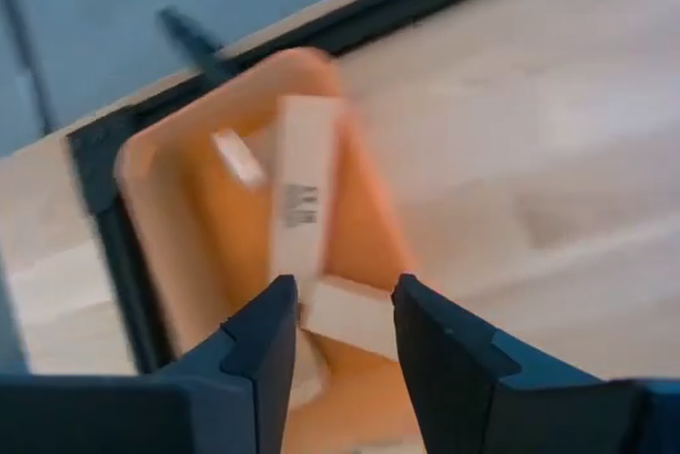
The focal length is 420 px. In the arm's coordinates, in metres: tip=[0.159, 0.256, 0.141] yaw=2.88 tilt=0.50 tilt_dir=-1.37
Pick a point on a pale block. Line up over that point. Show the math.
Pale block: at (349, 308)
Spot straight below the gripper: (375, 283)
Gap right in the image ≈ -0.013 m
Gap up in the image ≈ -0.013 m
Image right, in the arm's axes = (cos(yaw), sin(yaw)) = (cos(2.88), sin(2.88)) = (-0.966, 0.259)
Image up, in the arm's axes = (-sin(yaw), cos(yaw)) = (-0.259, -0.966)
Move = gap right · image right + gap up · image up = -0.013 · (-0.966, 0.259) + (-0.013) · (-0.259, -0.966) = (0.016, 0.009) m
New position = tip + move = (0.159, 0.256) + (0.016, 0.009) = (0.175, 0.265) m
Distance to move = √(0.016² + 0.009²) = 0.018 m
Lined up before moving (within 0.02 m)? 0.018 < 0.02, so yes
